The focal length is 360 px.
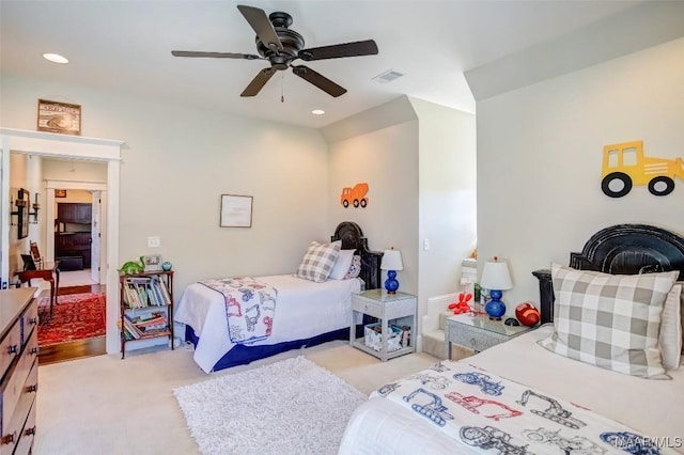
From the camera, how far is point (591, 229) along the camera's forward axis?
256 centimetres

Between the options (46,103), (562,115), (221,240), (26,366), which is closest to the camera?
(26,366)

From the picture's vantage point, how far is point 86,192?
32.9 feet

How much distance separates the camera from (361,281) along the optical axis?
4.43 m

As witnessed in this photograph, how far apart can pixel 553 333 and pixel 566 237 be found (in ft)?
2.83

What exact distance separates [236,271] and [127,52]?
2.63m

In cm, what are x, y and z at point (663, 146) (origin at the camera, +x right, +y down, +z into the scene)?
(200, -50, 224)

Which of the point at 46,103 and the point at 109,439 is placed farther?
the point at 46,103

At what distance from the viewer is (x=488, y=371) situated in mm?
1812

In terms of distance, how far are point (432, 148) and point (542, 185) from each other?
1.46 metres

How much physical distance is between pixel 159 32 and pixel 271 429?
2.84 m

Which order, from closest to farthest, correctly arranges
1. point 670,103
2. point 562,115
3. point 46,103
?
point 670,103 < point 562,115 < point 46,103

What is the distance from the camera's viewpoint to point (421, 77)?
3.32 meters

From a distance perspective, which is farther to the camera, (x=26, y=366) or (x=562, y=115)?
(x=562, y=115)

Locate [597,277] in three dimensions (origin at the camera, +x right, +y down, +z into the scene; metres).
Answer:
(1.50, 0.29, 2.10)

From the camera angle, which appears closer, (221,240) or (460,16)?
(460,16)

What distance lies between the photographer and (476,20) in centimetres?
237

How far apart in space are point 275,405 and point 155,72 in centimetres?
303

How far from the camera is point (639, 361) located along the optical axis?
1.80m

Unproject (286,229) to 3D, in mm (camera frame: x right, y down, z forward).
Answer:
(-765, 22, 4988)

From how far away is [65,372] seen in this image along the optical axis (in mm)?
3295

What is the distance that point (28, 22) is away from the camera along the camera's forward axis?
245 centimetres

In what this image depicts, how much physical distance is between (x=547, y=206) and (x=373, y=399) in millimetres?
2160
